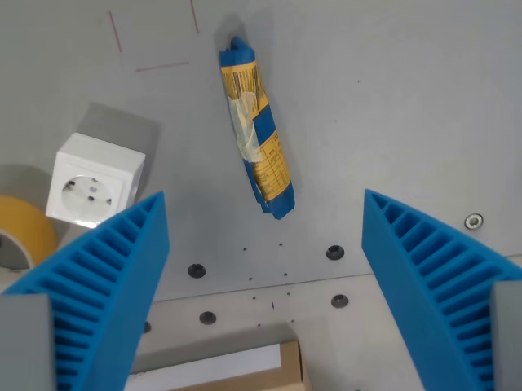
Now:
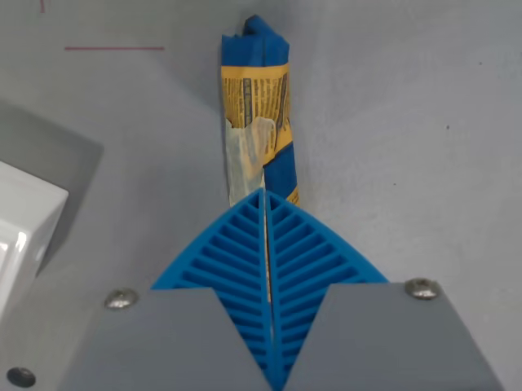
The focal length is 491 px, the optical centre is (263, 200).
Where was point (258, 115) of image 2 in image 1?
[244, 90]
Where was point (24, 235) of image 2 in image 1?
[130, 175]
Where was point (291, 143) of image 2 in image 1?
[268, 105]
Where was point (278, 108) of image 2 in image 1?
[255, 85]
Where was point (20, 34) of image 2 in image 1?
[109, 66]
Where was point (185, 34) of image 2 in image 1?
[199, 52]
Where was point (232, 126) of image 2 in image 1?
[232, 99]
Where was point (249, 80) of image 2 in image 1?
[236, 72]
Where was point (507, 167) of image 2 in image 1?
[400, 99]
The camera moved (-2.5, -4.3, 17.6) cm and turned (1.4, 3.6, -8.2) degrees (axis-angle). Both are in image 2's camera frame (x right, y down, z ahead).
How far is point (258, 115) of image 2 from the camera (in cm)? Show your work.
Same point in image 1: (244, 90)
Lens distortion: small
With the camera's turn undone = (244, 90) rotated by (-1.4, -3.6, 8.2) degrees = (228, 98)
Disparity in x = 228 - 258 = -30 px
Pixels from centre = 228 - 263 = -35 px
Depth = (focal length * move right - pixels from centre * move ahead) / disparity = (491 * (-2.5) - (-35) * 17.6) / (-30) = (-1227.5 - (-616)) / (-30) = -611.5 / (-30) = 20.4 cm
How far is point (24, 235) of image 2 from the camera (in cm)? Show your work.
Same point in image 1: (130, 175)
Lens distortion: small
With the camera's turn undone = (130, 175) rotated by (-1.4, -3.6, 8.2) degrees = (101, 165)
Disparity in x = 101 - 24 = 77 px
Pixels from centre = 101 - 263 = -162 px
Depth = (focal length * move right - pixels from centre * move ahead) / disparity = (491 * (-2.5) - (-162) * 17.6) / 77 = (-1227.5 - (-2851.2)) / 77 = 1623.7 / 77 = 21.1 cm
